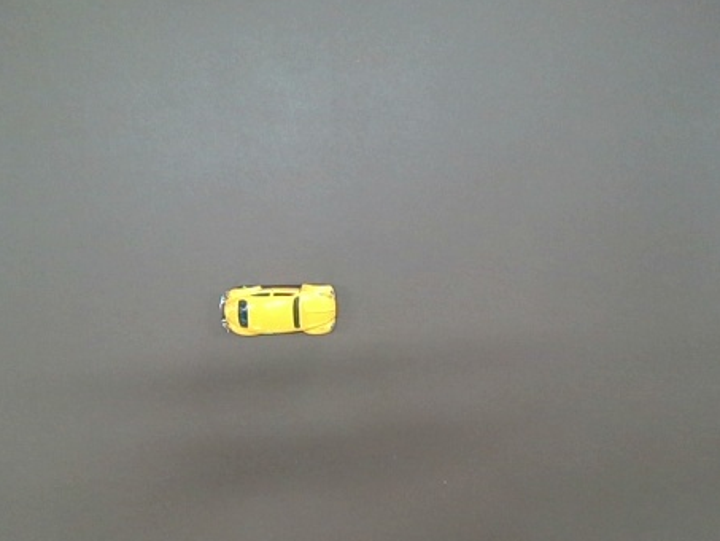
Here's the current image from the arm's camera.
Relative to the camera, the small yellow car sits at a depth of 57 cm.
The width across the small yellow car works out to 5 cm.
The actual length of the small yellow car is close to 11 cm.
